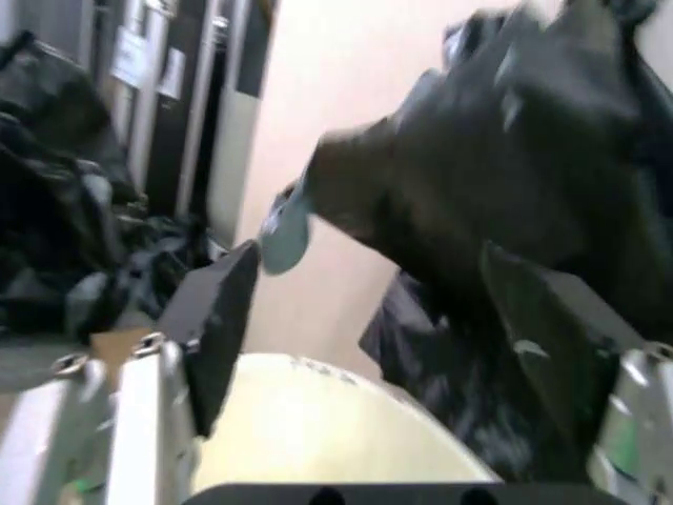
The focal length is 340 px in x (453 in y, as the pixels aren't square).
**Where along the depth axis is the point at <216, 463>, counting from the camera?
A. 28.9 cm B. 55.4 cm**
A

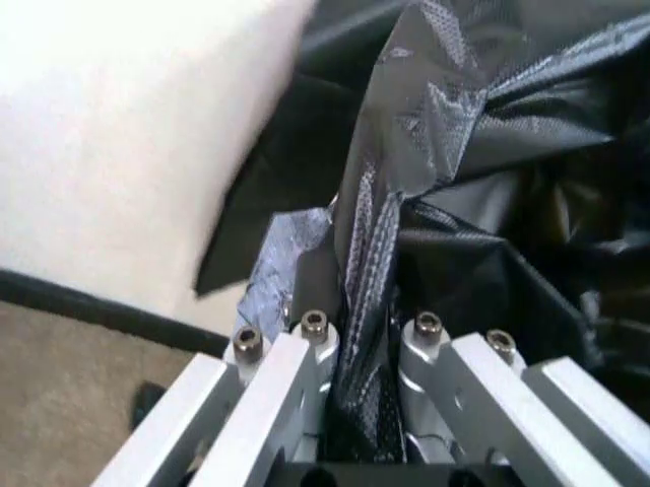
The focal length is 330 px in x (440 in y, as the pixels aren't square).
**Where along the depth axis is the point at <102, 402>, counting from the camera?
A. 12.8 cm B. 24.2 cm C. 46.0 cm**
C

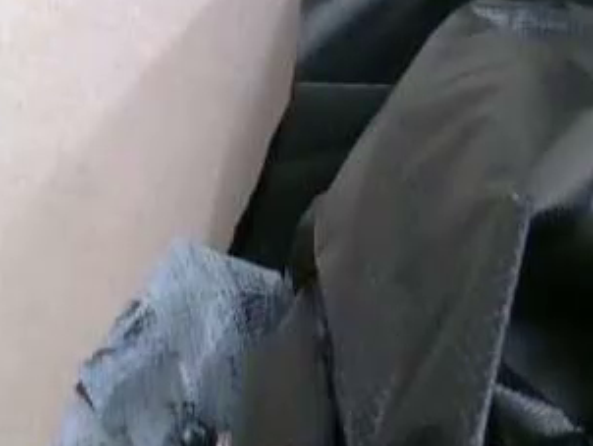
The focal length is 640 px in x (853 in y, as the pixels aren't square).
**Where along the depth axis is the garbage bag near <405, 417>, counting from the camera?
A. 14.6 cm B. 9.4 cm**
B

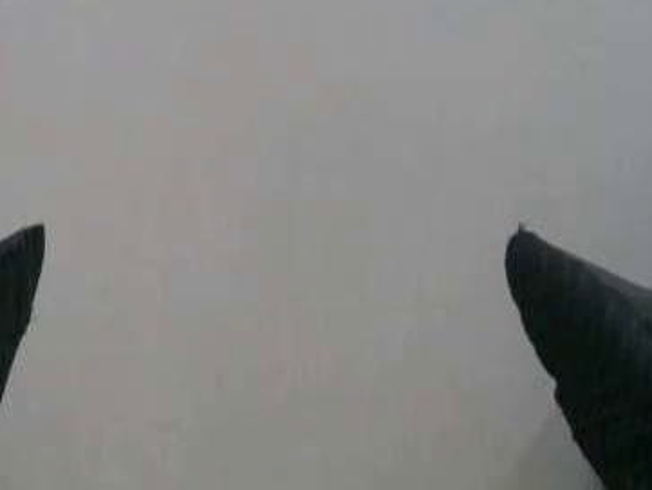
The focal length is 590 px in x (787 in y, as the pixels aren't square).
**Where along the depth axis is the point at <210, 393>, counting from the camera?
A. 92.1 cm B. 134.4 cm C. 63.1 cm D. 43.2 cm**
D

